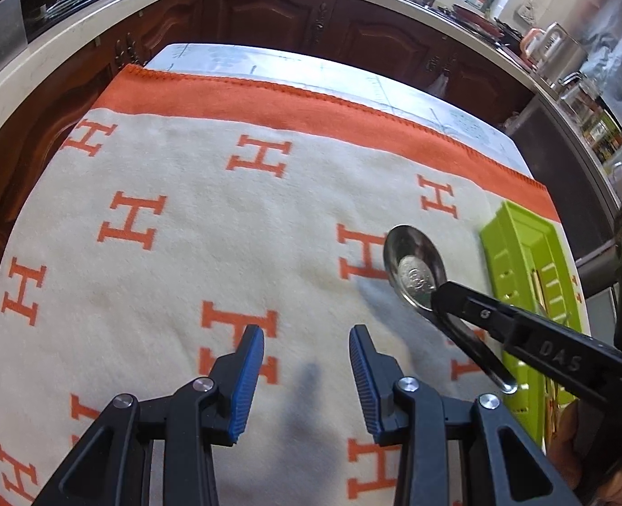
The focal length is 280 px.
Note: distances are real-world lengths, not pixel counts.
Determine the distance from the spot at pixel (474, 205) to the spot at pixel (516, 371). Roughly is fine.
About 17 cm.
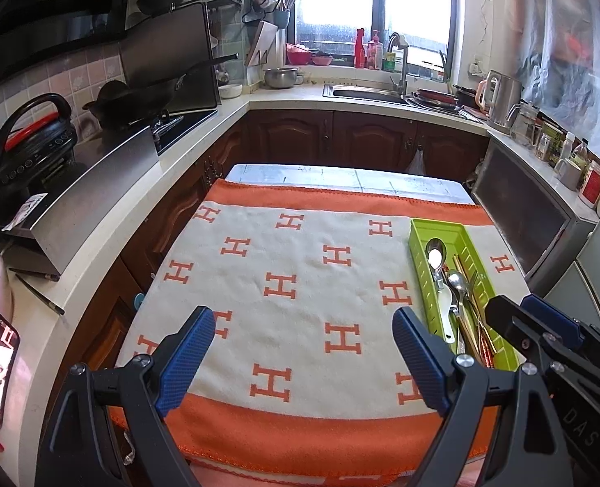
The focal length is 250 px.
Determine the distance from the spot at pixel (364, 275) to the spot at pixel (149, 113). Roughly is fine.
About 74 cm.
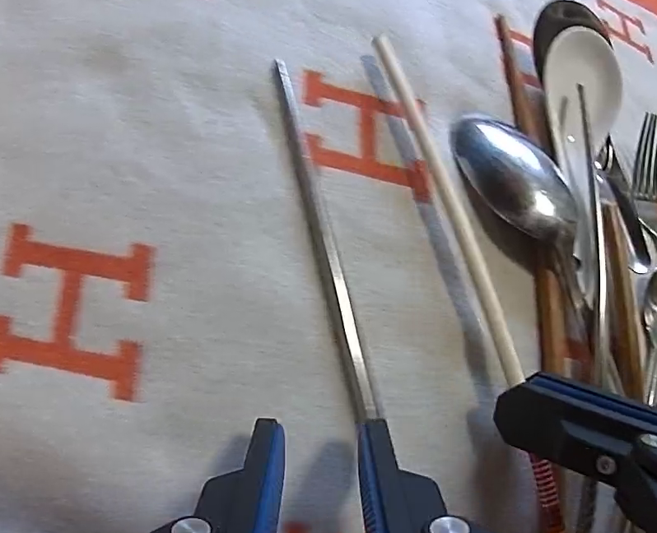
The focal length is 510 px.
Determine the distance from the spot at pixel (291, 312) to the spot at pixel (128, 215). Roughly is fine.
About 5 cm.
